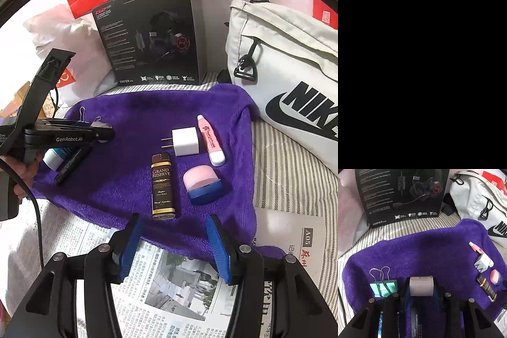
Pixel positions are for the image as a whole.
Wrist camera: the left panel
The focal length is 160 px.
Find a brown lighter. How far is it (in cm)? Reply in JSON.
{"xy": [162, 187], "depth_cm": 16.5}
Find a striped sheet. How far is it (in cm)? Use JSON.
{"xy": [288, 182], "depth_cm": 16.0}
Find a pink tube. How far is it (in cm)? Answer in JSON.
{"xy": [211, 140], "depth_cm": 18.7}
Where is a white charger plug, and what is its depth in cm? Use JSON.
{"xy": [186, 142], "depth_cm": 17.6}
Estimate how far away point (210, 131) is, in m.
0.20
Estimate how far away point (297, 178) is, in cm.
16.0
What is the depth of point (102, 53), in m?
0.27
